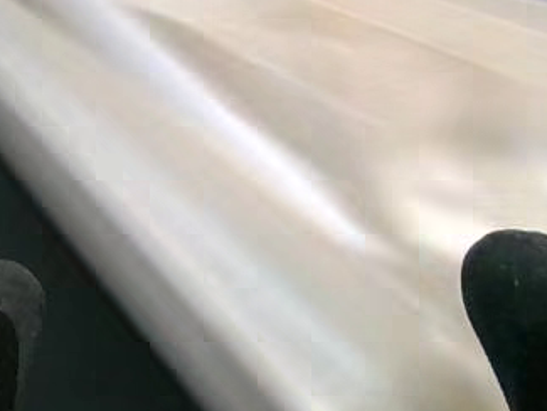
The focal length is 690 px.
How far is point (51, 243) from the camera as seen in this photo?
9.58 inches

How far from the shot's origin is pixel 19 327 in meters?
0.09

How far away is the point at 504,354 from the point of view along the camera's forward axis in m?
0.09

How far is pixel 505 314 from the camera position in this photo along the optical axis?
9.1cm

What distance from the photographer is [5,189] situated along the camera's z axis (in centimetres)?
27.3

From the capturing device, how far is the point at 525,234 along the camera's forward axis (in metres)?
0.10

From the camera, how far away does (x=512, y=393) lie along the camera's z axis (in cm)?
8.9

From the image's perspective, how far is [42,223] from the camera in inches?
10.01

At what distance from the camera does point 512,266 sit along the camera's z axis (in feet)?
0.30
